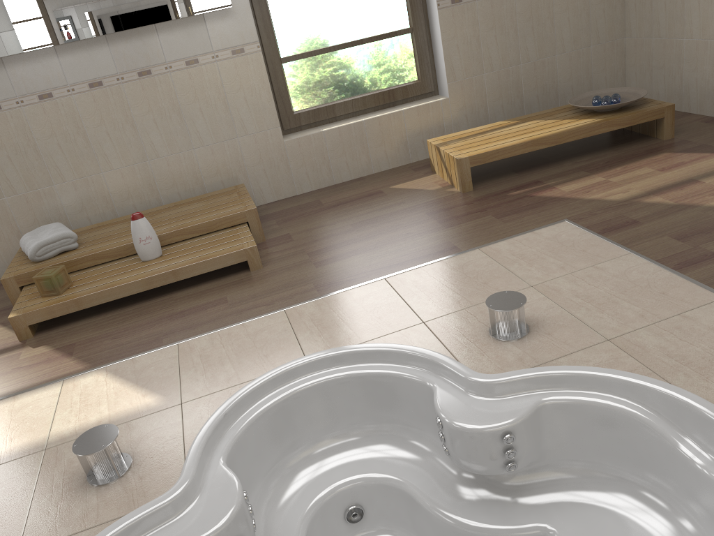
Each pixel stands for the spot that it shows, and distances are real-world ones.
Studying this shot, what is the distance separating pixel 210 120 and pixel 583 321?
2825mm

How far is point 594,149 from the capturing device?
4081 mm

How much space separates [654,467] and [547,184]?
207cm

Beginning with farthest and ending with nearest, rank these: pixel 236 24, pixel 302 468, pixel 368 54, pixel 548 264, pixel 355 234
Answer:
pixel 368 54, pixel 236 24, pixel 355 234, pixel 548 264, pixel 302 468

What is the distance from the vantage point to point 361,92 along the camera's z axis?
179 inches

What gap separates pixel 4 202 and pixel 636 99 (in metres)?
4.05

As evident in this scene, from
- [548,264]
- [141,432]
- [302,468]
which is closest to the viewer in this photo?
[141,432]

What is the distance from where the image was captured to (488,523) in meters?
2.06

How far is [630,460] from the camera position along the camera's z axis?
2.00 meters

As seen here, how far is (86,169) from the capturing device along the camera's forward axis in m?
4.00

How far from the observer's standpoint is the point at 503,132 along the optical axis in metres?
4.08

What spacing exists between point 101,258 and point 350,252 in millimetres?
1421

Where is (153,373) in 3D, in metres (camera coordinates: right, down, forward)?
(-0.85, 0.44, 2.59)

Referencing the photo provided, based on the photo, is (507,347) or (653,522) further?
(507,347)

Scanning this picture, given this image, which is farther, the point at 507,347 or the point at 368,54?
the point at 368,54

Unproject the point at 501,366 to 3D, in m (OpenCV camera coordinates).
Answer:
(0.50, 0.34, 2.16)

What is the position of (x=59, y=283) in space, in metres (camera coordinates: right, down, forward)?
(-1.55, 0.08, 3.22)

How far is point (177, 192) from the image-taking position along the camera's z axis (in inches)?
166

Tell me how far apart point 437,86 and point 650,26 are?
159 cm

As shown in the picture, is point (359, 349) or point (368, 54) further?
point (368, 54)

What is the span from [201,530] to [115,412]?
2.51 feet

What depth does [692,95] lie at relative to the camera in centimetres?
432

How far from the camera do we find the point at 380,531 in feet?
7.88
